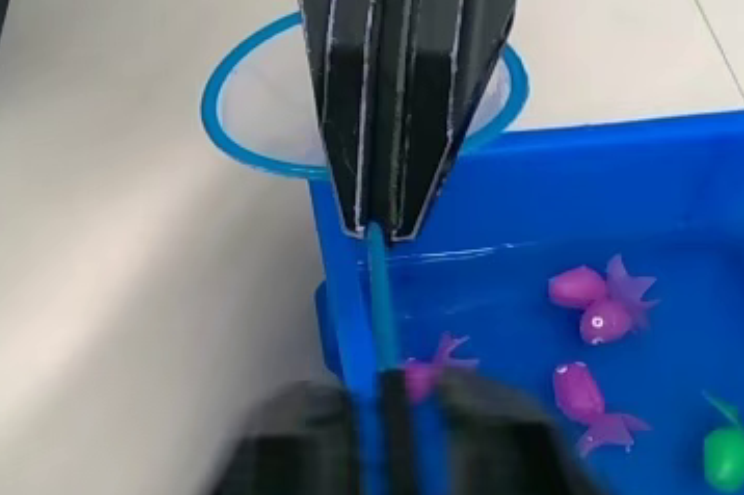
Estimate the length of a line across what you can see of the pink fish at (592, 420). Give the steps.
Physical size ≈ 2.9 cm
Edges: (554, 382), (616, 443)
Size in the image = √((616 − 554)² + (443 − 382)²) = 87 px
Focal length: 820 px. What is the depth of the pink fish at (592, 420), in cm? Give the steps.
Depth = focal length × physical size / size in the image = 820 × 2.9 / 87 = 27.3 cm
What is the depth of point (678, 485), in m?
0.271
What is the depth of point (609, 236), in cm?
32.0
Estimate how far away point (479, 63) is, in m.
0.118
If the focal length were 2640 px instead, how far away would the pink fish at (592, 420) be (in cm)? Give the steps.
Depth = focal length × physical size / size in the image = 2640 × 2.9 / 87 = 88.0 cm
